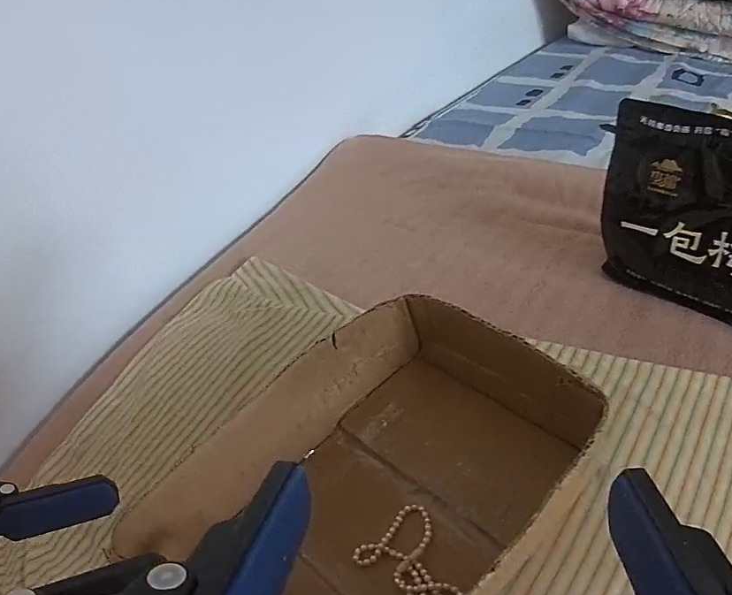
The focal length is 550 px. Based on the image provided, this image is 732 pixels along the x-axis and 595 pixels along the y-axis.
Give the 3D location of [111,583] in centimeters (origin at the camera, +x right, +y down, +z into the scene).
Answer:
(-8.9, 9.2, 15.0)

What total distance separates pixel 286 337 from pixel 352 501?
17.1 centimetres

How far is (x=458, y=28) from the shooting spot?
0.832m

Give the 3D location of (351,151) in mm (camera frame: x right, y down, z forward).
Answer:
(-22, -187, 684)

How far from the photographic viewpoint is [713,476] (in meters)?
0.261

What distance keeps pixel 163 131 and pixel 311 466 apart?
371mm

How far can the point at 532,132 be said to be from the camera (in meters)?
0.692

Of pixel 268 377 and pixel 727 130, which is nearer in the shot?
pixel 727 130

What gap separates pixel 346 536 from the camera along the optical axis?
30.1cm

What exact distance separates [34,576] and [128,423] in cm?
15.7

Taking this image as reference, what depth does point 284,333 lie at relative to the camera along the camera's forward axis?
454 mm

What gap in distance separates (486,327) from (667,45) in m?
0.934

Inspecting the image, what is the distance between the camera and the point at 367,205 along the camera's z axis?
0.594 m

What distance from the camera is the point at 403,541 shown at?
288 millimetres

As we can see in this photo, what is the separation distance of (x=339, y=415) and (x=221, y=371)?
0.125m

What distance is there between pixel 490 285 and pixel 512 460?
179 millimetres

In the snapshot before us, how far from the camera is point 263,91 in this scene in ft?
1.954

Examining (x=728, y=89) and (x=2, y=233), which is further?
(x=728, y=89)

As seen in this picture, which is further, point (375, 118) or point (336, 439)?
point (375, 118)

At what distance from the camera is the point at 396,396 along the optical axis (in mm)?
368

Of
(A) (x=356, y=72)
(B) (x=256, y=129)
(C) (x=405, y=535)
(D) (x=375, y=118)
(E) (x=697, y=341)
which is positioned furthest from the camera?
(D) (x=375, y=118)

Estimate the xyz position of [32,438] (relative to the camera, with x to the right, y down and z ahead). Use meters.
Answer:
(-0.334, 0.130, 0.450)

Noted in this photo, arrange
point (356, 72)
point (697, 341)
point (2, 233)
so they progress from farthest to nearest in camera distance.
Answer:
1. point (356, 72)
2. point (2, 233)
3. point (697, 341)
